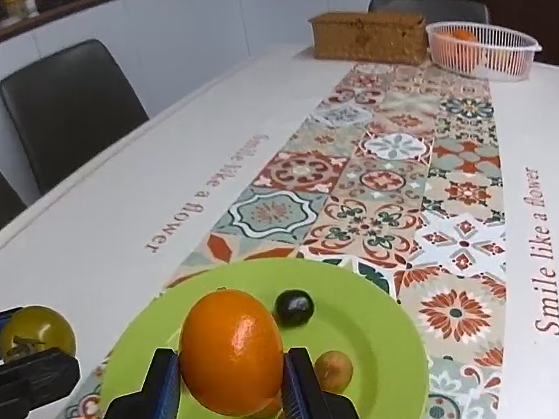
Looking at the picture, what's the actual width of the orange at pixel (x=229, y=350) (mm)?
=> About 29 mm, judging by the image.
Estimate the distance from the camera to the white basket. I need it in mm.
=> I'd say 673 mm.
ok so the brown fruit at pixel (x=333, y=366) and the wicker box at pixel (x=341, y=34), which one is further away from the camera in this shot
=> the wicker box
